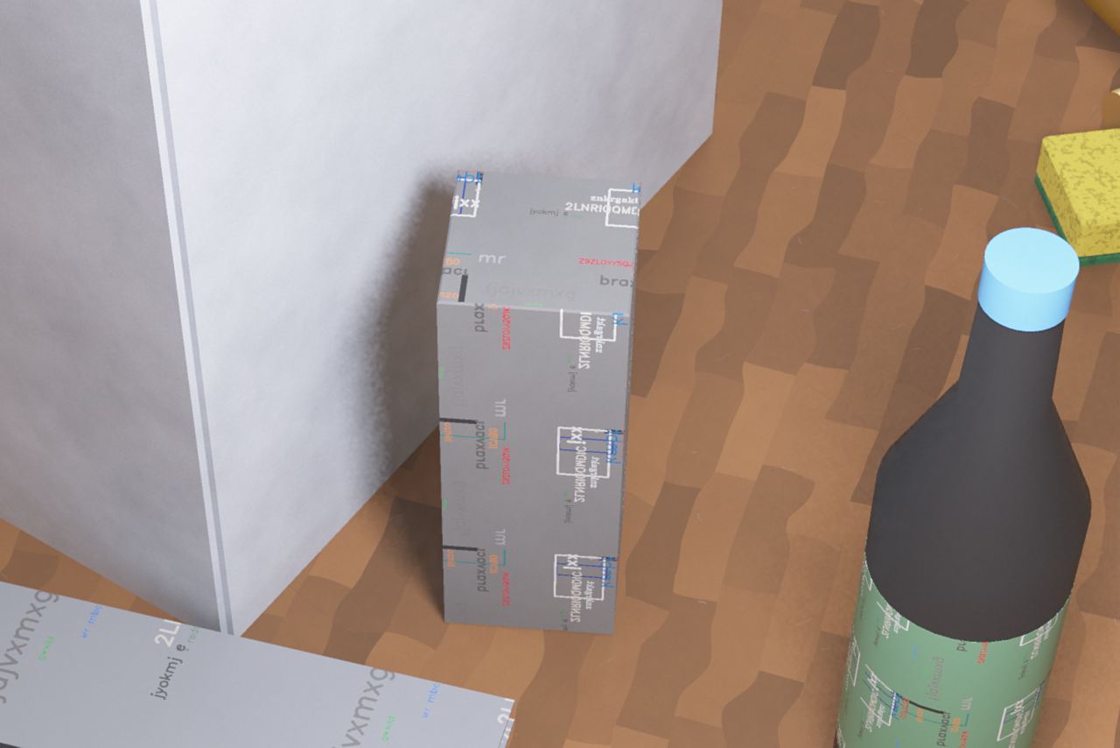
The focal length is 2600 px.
Q1. pixel 600,69 or pixel 243,67 nearer to camera
A1. pixel 243,67

Q2. pixel 254,589 or pixel 47,69 nearer to camera
A2. pixel 47,69

Q3. the bottle seen at 974,531 or pixel 185,695 nearer to camera
A3. the bottle seen at 974,531

Q4. pixel 221,36 or pixel 511,90 nearer to camera
A4. pixel 221,36

Q5. In this picture, how far from the camera is the box seen at 535,398? [cm]
A5. ~100.1 centimetres

Q6. Roughly how far is the box seen at 535,398 from pixel 221,36 in the actual scene? [cm]
A6. ~19.7 centimetres

